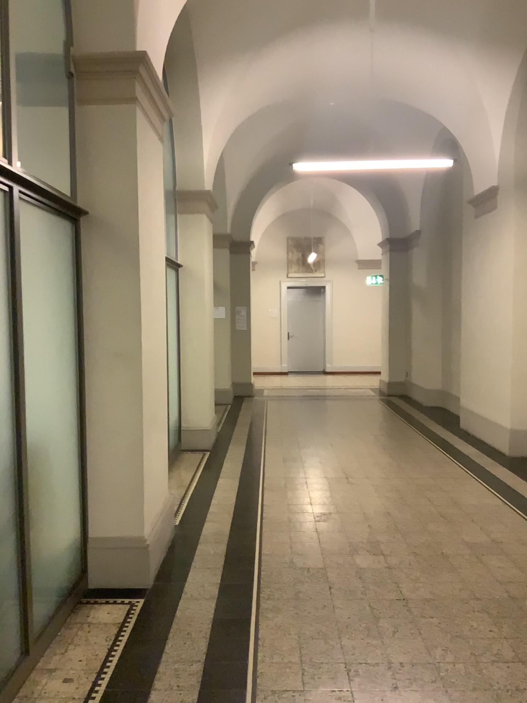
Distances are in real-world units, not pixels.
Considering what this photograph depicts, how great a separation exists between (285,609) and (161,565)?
93cm

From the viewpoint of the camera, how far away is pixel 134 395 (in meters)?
3.50

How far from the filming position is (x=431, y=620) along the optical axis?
2.98 metres

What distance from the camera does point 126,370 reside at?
3.48 meters

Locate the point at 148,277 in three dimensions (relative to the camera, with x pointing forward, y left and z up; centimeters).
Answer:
(361, 70, 41)

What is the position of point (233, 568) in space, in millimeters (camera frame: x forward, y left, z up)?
(3609, 179, -1384)

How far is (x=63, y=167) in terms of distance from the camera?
11.2 feet

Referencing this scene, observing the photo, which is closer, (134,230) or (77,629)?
(77,629)

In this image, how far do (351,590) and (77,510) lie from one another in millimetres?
1652

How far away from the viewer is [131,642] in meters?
2.81

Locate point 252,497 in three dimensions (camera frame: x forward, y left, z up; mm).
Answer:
(4980, 84, -1303)

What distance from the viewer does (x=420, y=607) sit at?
10.2 feet

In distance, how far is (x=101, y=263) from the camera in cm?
338

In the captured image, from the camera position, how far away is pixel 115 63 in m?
3.28

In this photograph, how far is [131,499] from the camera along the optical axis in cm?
346

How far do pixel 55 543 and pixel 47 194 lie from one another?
1.82 m

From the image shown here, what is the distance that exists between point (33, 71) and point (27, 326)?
5.13ft

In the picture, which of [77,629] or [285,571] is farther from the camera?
[285,571]

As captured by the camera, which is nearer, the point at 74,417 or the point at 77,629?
the point at 77,629

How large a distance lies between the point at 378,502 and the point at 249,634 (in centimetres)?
216

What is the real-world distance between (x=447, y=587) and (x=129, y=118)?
325cm
